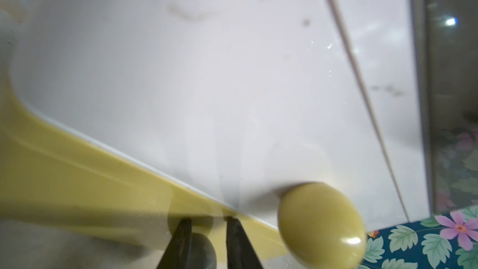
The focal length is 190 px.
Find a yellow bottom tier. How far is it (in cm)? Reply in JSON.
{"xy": [114, 206], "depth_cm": 7.1}
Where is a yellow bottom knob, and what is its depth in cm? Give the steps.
Location: (320, 220)
Opposite edges: (288, 248), (356, 209)
Apparent size = sqrt((356 - 288)^2 + (248 - 209)^2) = 78 px
Actual size ≈ 2.6 cm
Depth = focal length * actual size / apparent size = 190 * 2.6 / 78 = 6.3 cm
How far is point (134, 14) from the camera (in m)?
0.034
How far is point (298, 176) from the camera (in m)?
0.066
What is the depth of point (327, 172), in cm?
6.5
